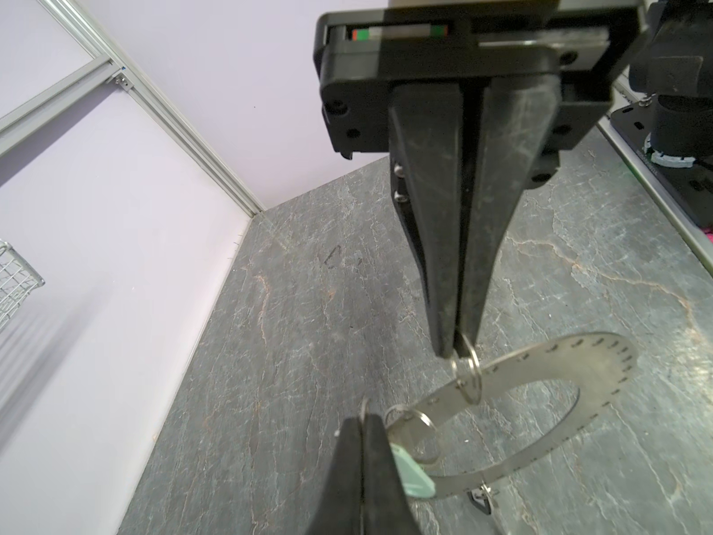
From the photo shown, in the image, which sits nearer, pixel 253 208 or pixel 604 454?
pixel 604 454

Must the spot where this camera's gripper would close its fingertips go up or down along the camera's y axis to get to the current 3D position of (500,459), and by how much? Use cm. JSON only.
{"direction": "down", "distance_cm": 10.3}

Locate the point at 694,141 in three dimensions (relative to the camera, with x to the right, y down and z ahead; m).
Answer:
(0.327, -0.114, 0.290)

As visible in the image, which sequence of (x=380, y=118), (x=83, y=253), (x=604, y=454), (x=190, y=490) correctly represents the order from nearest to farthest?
(x=380, y=118) → (x=604, y=454) → (x=190, y=490) → (x=83, y=253)

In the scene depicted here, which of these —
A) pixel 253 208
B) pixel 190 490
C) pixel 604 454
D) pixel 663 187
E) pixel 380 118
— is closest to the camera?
pixel 380 118

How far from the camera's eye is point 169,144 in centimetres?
68.0

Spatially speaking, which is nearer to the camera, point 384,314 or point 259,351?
point 384,314

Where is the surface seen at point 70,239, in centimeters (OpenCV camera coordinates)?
(-46.6, -4.3, 48.5)

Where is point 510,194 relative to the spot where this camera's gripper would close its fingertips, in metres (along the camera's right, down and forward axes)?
(0.045, -0.069, -0.008)

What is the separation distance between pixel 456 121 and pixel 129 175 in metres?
0.704

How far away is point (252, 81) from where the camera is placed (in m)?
0.610

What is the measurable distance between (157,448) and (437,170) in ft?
1.944

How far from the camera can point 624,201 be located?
0.328 m

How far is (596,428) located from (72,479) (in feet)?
2.090

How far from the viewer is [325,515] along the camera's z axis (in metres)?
0.061

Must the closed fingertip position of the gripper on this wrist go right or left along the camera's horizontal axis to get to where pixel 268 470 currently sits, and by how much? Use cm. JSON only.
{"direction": "left", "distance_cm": 10.4}

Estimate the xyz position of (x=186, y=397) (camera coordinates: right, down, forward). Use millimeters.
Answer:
(-289, 207, 510)

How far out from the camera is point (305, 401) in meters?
0.386

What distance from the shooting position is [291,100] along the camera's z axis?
2.052 feet

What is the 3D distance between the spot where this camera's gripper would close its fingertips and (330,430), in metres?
0.283

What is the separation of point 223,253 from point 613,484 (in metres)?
0.755

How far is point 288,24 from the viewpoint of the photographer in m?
0.532

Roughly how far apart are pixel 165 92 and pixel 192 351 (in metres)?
0.521

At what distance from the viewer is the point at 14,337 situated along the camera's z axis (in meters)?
0.410

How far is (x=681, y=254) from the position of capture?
27.5cm

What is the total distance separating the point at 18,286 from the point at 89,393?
22.2 cm

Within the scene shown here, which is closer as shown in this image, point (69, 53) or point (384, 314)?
point (384, 314)
